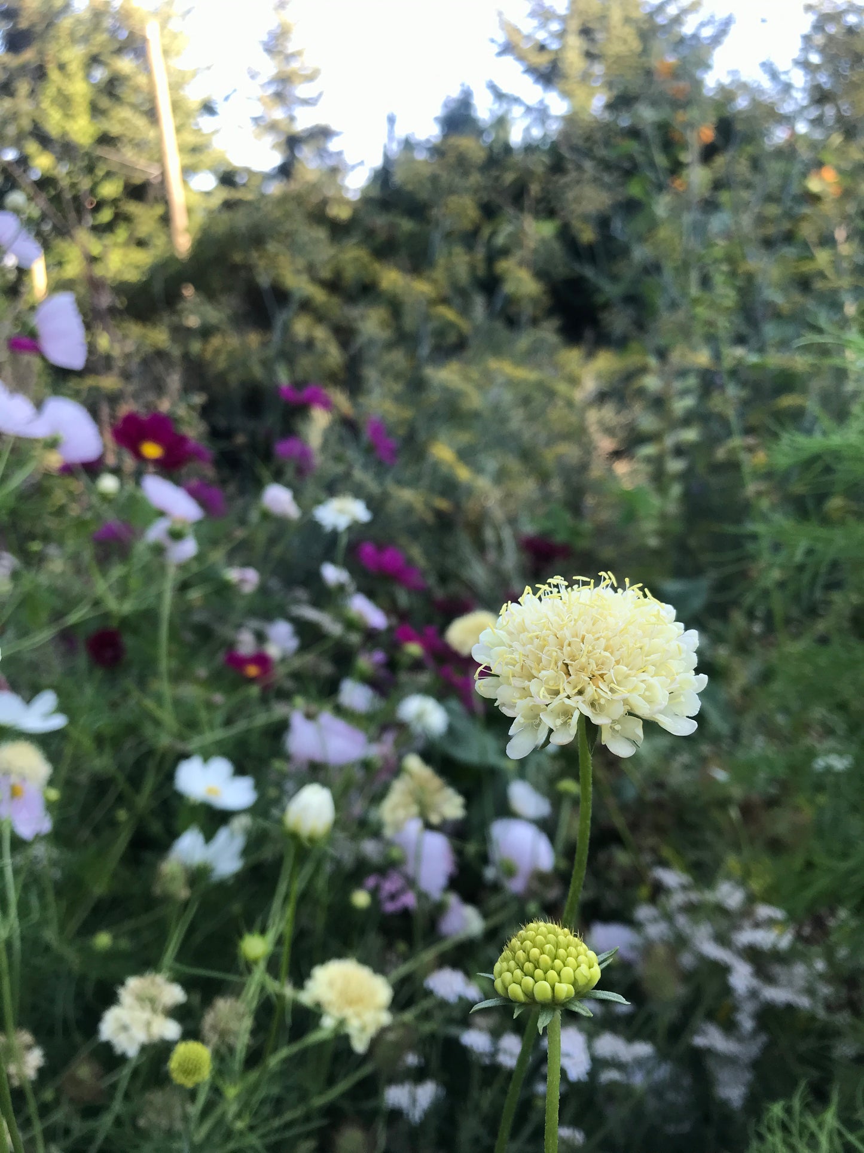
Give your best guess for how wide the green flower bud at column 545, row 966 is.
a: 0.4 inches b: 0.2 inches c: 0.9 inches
c: 0.9 inches
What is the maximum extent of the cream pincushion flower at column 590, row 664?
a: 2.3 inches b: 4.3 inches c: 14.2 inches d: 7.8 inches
a: 2.3 inches
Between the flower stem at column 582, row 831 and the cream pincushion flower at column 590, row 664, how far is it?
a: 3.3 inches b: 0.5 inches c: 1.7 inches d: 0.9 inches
c: 1.7 inches
